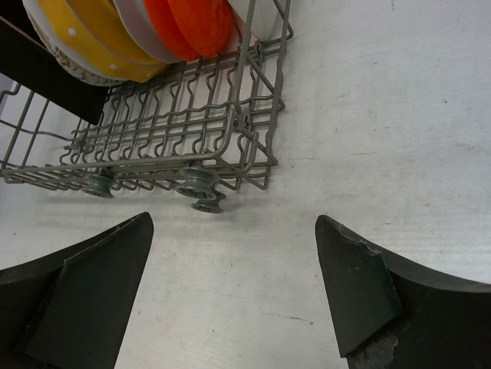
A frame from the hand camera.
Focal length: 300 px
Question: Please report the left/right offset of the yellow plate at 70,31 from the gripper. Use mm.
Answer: 163 millimetres left.

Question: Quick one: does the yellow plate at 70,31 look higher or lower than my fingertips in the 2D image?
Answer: Higher.

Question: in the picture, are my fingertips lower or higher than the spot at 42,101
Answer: Lower.

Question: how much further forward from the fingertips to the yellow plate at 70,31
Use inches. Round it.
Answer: 8 inches.

